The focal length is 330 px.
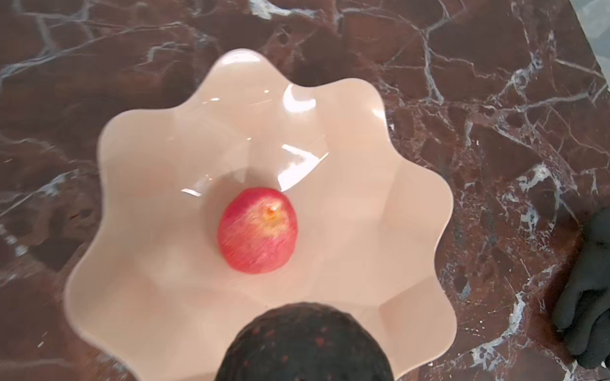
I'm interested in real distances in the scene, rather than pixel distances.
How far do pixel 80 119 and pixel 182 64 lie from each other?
0.092 metres

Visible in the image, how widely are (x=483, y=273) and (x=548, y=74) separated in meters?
0.267

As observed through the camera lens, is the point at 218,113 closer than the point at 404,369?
No

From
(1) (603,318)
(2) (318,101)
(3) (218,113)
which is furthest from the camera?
(1) (603,318)

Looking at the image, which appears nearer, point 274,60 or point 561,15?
point 274,60

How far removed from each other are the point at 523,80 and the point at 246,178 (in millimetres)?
358

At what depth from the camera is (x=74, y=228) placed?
241 mm

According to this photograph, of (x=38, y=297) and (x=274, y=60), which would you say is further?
(x=274, y=60)

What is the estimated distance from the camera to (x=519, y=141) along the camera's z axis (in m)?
0.382

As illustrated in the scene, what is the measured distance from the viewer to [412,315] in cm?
23.9

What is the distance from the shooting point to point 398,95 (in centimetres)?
35.4

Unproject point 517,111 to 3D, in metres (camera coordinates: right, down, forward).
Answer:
(0.247, -0.084, 0.394)

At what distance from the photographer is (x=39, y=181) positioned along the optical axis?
24.5 centimetres

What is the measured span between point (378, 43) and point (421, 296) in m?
0.251

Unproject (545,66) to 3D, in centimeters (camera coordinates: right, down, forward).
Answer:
(30.0, -14.2, 42.8)

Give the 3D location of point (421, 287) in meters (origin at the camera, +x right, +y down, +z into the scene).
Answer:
(0.089, 0.070, 0.246)

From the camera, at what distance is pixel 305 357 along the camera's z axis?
0.075 metres

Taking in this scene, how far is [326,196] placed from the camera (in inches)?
11.23

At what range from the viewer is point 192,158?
0.804 feet

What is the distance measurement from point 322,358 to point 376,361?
15mm

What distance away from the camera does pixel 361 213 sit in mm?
282

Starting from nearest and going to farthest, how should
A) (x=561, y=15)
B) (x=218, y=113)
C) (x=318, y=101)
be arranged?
(x=218, y=113) → (x=318, y=101) → (x=561, y=15)

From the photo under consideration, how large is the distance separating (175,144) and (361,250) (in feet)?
0.534
